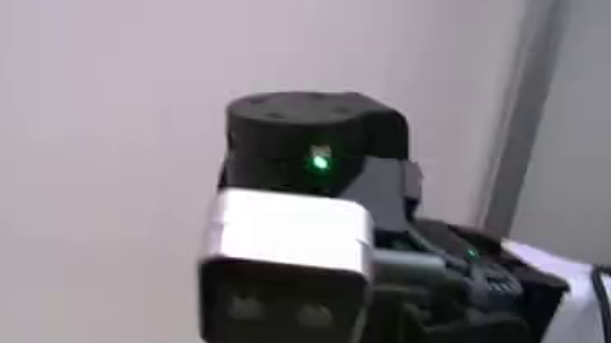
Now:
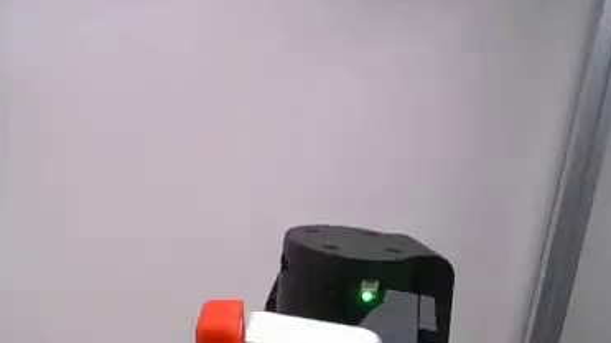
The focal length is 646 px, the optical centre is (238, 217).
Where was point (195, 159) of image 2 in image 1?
[151, 39]
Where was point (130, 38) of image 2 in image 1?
out of view
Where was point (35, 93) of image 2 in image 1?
out of view
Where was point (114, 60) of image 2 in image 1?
out of view
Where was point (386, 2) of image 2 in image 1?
out of view
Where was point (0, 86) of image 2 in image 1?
out of view
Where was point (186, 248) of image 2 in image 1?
[146, 133]
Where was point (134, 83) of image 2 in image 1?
out of view
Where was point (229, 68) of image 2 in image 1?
out of view
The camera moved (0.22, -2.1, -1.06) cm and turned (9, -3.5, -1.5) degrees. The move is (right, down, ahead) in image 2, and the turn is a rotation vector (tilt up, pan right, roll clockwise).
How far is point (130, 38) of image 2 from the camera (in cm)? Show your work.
Match in image 1: out of view, so can't triangulate
Depth by eye: about 87.9 cm
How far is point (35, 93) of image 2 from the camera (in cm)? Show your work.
Match in image 1: out of view, so can't triangulate
Depth by eye: about 90.6 cm
